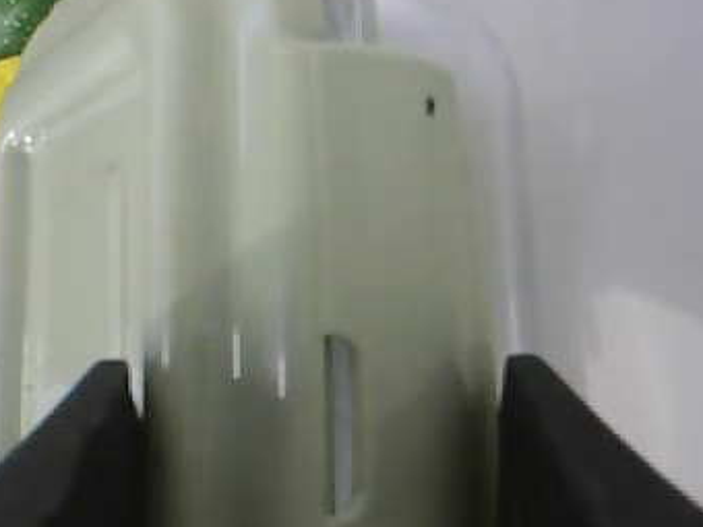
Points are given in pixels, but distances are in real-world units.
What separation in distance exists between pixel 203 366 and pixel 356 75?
3.5cm

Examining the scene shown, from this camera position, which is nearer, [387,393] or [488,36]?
[387,393]

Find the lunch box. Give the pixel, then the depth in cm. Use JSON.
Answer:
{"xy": [259, 379], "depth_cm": 10.2}

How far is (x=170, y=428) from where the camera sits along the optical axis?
0.364ft

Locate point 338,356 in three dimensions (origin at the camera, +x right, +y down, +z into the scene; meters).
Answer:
(-0.001, 0.009, 0.101)

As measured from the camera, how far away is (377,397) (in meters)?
0.10

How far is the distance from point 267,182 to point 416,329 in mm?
21

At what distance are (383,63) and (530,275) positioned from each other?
7.2cm

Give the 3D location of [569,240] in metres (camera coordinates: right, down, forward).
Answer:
(0.034, -0.004, 0.162)

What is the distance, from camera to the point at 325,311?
10.0 centimetres

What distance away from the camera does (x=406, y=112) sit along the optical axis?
10.5cm

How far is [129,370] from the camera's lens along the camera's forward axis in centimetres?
11.7

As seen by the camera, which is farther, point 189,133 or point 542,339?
point 542,339

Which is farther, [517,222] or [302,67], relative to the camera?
[517,222]

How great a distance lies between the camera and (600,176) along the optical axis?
0.515 ft

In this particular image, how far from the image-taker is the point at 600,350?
158 millimetres

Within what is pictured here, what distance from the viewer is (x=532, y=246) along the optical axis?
16.7cm

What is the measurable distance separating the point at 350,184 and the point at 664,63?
68 millimetres
